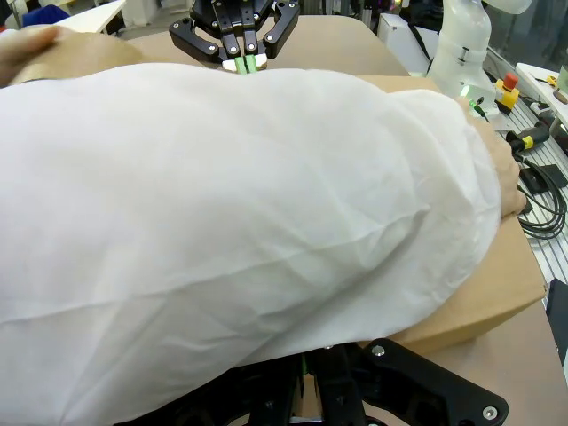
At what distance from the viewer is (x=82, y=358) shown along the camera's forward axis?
5.4 cm

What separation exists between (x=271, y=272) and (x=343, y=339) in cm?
3.7

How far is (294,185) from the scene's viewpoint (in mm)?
75

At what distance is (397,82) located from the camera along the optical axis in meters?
0.291

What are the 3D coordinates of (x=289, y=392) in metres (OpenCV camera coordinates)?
(0.002, 0.048, 0.078)

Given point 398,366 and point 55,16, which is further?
point 55,16

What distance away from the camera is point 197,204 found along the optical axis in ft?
0.216

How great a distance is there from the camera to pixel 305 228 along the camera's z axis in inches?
2.94

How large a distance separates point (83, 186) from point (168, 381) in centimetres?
4.8

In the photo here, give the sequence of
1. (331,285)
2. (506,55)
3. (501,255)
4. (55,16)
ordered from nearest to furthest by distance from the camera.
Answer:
(331,285)
(501,255)
(55,16)
(506,55)

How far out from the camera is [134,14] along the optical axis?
9.178ft

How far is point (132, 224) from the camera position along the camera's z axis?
6.2cm

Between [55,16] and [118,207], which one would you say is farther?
[55,16]

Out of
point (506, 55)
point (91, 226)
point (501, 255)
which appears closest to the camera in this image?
point (91, 226)

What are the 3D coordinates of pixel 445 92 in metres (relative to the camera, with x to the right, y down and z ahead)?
(0.363, -0.276, 0.619)

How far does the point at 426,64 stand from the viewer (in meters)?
1.740

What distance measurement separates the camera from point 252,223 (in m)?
0.069

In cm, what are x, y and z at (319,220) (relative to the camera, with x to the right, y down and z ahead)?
(0.9, 0.1, 7.6)

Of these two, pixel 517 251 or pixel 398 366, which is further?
pixel 517 251

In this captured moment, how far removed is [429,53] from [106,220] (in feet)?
6.926

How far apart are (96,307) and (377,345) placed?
3.17 inches

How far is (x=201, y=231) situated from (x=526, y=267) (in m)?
0.219

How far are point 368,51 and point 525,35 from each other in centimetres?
302.8
